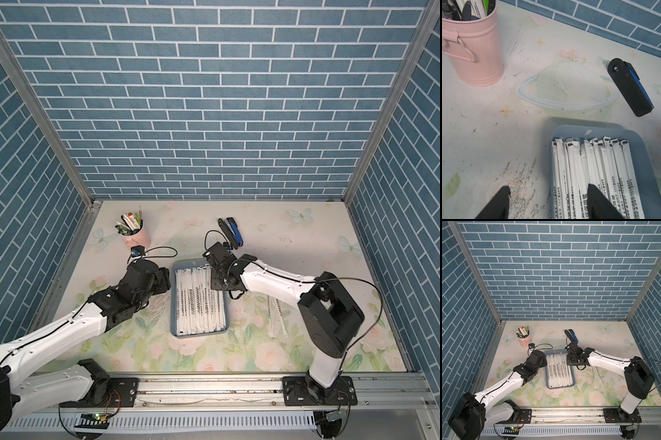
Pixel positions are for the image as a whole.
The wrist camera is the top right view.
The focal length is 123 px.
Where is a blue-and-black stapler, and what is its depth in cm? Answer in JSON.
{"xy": [630, 89], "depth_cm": 31.6}
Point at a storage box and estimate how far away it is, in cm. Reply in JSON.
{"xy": [642, 144], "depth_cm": 23.8}
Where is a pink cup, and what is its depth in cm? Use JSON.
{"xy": [467, 47], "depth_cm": 17.3}
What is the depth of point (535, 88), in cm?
27.4
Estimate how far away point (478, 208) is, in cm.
17.5
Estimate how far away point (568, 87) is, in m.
0.300
